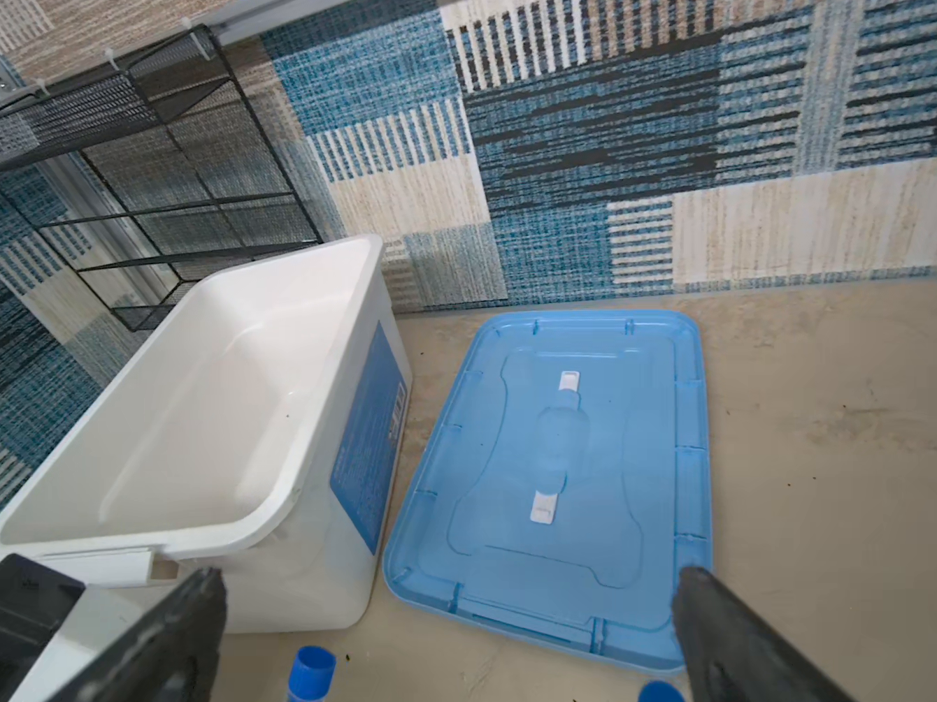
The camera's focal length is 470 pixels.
**Question:** If this were one lens of a stereo pair, which would show the larger disparity between left and right images: the blue cap at (315,661) or the blue lid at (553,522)?
**Answer:** the blue cap

**Question:** If a function returns true when its first argument is farther from the camera, does `check(the blue lid, the blue cap at (315,661))` return true?
**Answer:** yes

**Question:** If I nudge the blue cap at (315,661) away from the blue lid, which way does it travel in the photo, left or right?
**Answer:** left

**Question:** If you numbered the blue cap at (315,661) and the blue lid from right to left, which would get number 1: the blue lid or the blue cap at (315,661)?
**Answer:** the blue lid

